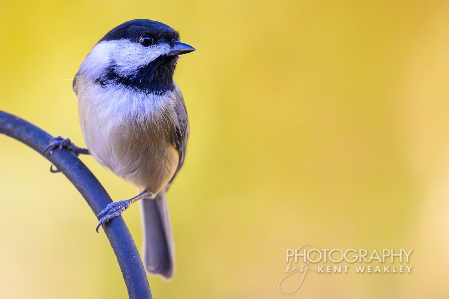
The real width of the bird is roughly 0.057m.
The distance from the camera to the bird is 0.233m.
